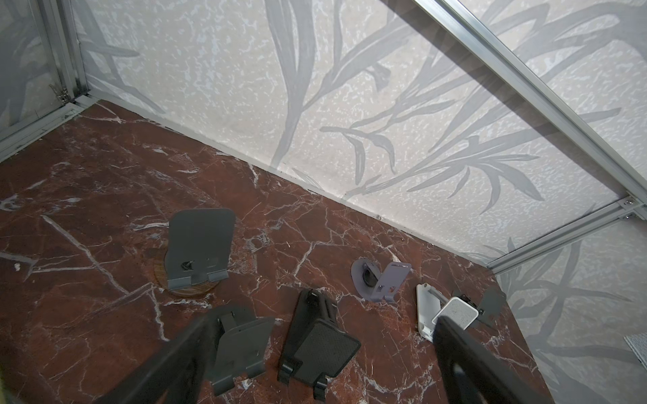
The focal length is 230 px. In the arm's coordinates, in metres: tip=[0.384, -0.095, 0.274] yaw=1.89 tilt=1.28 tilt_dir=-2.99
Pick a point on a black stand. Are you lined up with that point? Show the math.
Black stand: at (320, 348)
Going straight down, the gripper lands at: (208, 402)
Error right in the image ≈ 0.105 m
Error up in the image ≈ 0.046 m
Image right, in the arm's axes = (cos(yaw), sin(yaw)) = (cos(1.89), sin(1.89)) = (-0.314, 0.949)
Image up, in the arm's axes = (-sin(yaw), cos(yaw)) = (-0.949, -0.314)
Move = error right × image right + error up × image up = 0.105 × (-0.314, 0.949) + 0.046 × (-0.949, -0.314) = (-0.077, 0.085) m
Goal = tip + move = (0.384, -0.095) + (-0.077, 0.085) = (0.307, -0.010) m
Length of the move = √((-0.077)² + 0.085²) = 0.115 m
Lined up (within 0.02 m)? 0.115 ≥ 0.02, so no
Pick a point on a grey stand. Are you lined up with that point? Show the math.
Grey stand: at (380, 281)
Going straight down, the gripper lands at: (208, 402)
Error right in the image ≈ 0.232 m
Error up in the image ≈ 0.160 m
Image right, in the arm's axes = (cos(yaw), sin(yaw)) = (cos(1.89), sin(1.89)) = (-0.314, 0.949)
Image up, in the arm's axes = (-sin(yaw), cos(yaw)) = (-0.949, -0.314)
Move = error right × image right + error up × image up = 0.232 × (-0.314, 0.949) + 0.160 × (-0.949, -0.314) = (-0.225, 0.170) m
Goal = tip + move = (0.384, -0.095) + (-0.225, 0.170) = (0.159, 0.075) m
Length of the move = √((-0.225)² + 0.170²) = 0.282 m
Lined up (within 0.02 m)? 0.282 ≥ 0.02, so no
